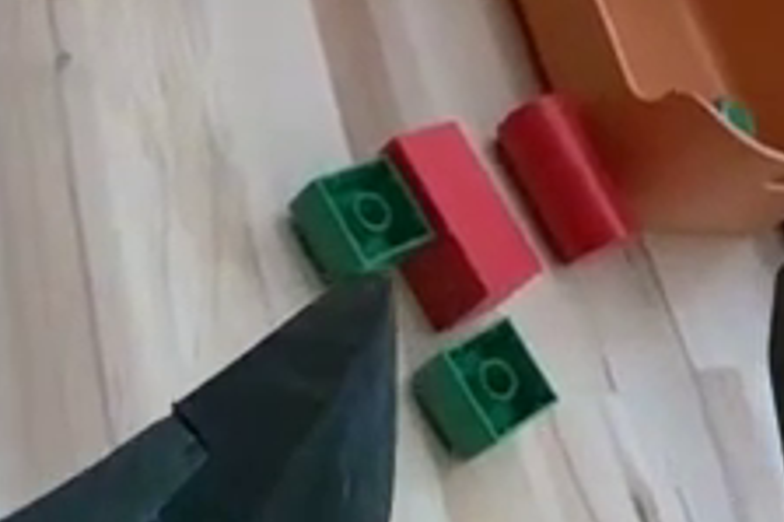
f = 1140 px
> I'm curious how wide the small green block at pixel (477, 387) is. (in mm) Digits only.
38
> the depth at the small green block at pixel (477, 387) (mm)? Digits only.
348
